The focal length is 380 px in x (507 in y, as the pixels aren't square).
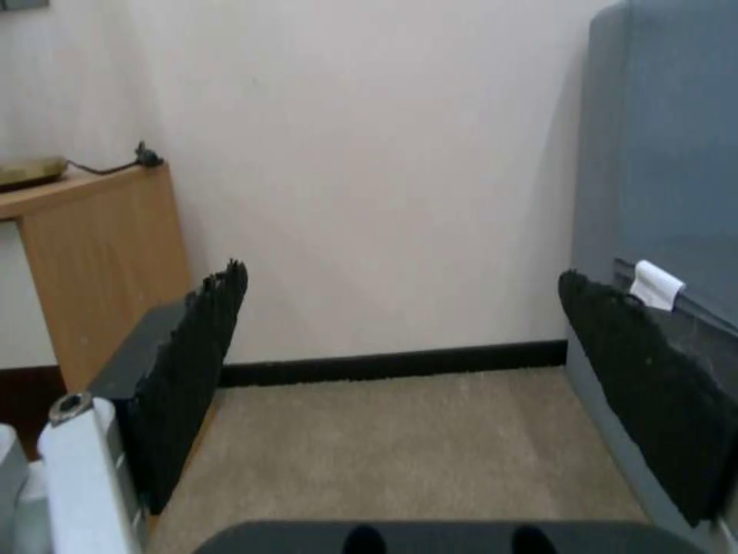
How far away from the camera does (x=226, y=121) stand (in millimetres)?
793

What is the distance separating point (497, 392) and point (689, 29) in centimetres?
58.7

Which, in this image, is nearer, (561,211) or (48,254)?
(48,254)

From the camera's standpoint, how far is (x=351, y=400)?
868 mm

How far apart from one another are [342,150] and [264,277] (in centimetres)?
28.7

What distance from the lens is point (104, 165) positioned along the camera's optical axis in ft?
2.697

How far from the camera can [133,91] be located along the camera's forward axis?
2.571ft

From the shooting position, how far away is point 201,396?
0.091 meters

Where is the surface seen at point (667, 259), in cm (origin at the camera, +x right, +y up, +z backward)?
(42.1, 1.8, -52.7)

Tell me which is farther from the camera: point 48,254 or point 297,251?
point 297,251

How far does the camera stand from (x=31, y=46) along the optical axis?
0.770m

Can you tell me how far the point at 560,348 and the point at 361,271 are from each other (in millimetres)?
494

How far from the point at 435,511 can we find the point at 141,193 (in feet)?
2.135

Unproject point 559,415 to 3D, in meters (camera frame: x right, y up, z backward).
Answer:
(0.391, -0.217, -0.773)

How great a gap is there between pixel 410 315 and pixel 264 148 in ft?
1.419

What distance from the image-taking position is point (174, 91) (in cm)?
78.2

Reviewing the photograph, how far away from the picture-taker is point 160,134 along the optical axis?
80.3cm

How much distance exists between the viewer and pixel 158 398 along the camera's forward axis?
0.074m

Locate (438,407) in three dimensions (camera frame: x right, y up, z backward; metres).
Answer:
(0.149, -0.217, -0.825)

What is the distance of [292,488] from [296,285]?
0.339 m

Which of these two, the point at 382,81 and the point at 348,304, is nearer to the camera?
the point at 382,81
